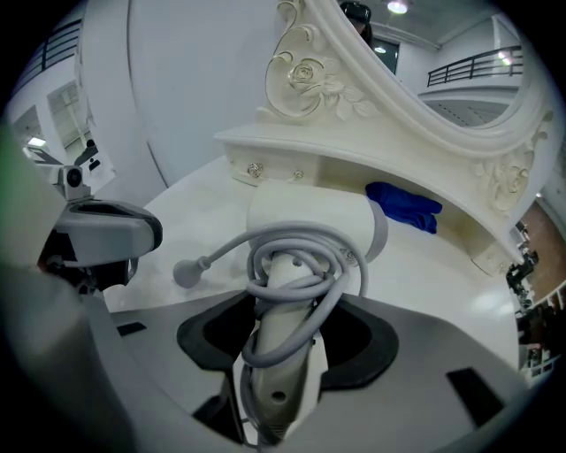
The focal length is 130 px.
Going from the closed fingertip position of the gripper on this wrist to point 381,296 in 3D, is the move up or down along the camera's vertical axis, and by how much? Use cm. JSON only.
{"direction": "down", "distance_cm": 2.5}

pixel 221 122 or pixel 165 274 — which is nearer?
pixel 165 274

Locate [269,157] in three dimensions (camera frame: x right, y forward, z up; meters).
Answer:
(-0.023, 0.182, 0.100)

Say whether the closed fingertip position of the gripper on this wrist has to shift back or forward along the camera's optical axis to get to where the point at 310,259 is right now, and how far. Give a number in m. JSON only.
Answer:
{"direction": "back", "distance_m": 0.021}

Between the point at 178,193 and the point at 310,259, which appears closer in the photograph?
the point at 310,259

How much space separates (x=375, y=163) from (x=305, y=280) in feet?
0.502

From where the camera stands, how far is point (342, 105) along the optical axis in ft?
0.590

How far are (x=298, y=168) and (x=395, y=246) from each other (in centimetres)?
18.2

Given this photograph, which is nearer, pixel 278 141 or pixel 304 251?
pixel 304 251

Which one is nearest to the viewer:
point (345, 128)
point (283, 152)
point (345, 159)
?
point (345, 159)

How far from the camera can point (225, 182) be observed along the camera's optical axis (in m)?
0.252

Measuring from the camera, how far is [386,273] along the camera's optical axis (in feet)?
0.440

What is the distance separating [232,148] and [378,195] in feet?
0.880

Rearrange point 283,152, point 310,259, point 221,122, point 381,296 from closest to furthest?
point 310,259 → point 381,296 → point 283,152 → point 221,122

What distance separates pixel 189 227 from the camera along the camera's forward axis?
176 millimetres

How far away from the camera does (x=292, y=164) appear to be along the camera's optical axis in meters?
0.182

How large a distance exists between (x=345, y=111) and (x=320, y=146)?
137mm

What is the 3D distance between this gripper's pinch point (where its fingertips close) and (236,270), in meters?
0.054

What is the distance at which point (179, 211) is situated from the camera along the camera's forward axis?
0.652ft

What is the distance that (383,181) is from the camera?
0.221m

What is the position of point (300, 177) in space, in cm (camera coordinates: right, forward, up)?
(2.3, 19.5, 7.2)

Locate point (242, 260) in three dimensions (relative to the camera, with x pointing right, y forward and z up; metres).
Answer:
(-0.047, 0.144, -0.040)

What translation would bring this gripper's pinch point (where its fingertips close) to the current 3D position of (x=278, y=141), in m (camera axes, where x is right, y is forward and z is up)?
(-0.001, 0.045, 0.159)

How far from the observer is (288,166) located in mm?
186

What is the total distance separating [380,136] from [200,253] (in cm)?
34.6

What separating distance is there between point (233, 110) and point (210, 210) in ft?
0.961

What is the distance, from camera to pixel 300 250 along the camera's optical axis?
87mm
